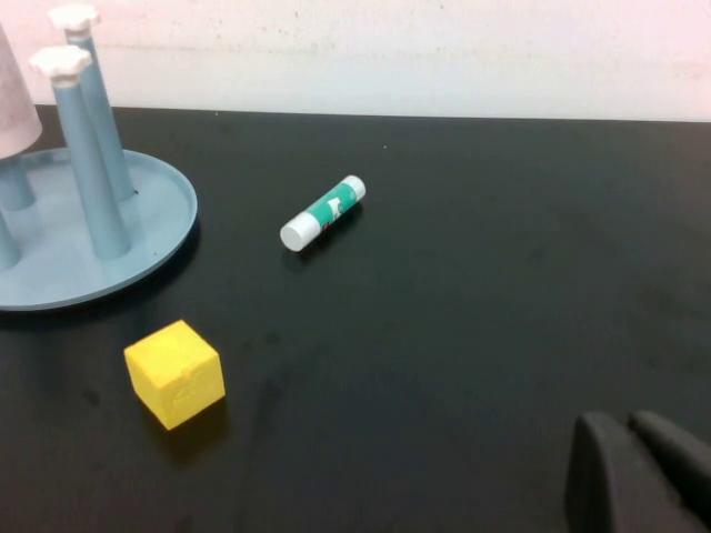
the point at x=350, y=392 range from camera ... 36.9 cm
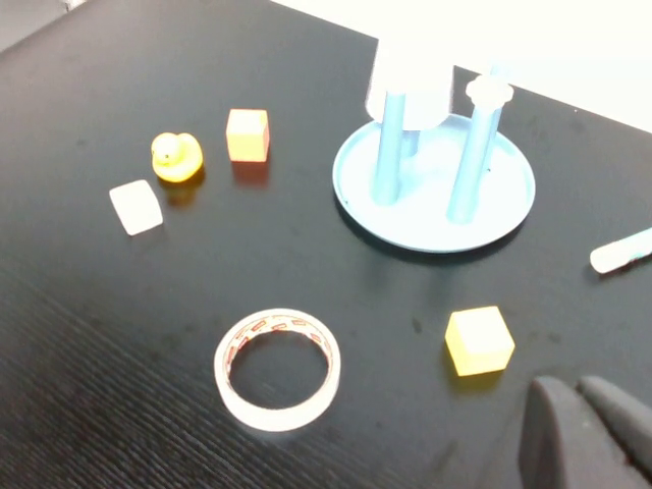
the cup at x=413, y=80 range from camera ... 51.3 cm
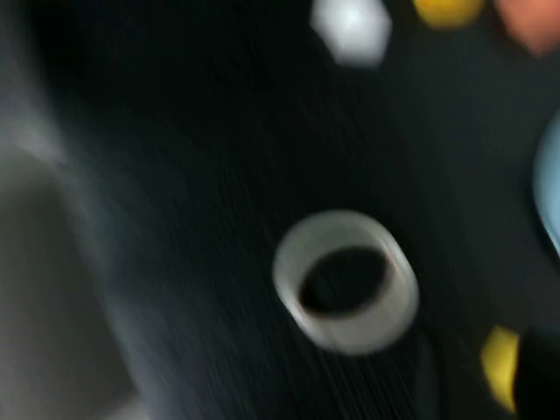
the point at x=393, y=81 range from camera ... 41.5 cm
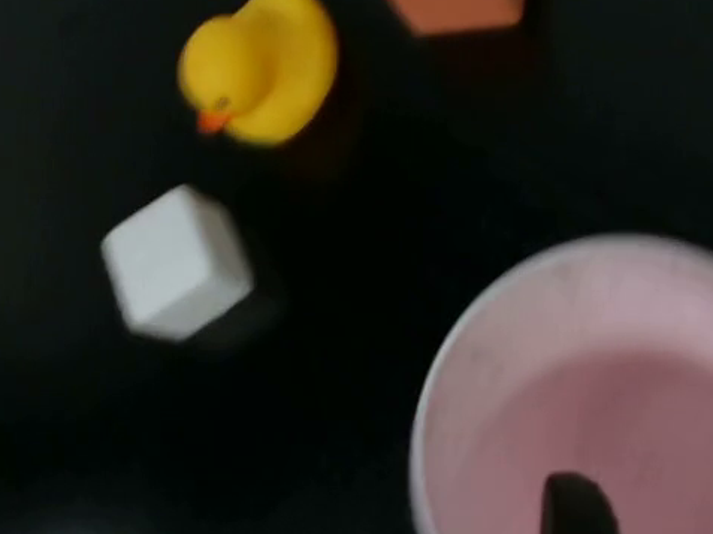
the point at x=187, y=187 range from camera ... 37.1 cm
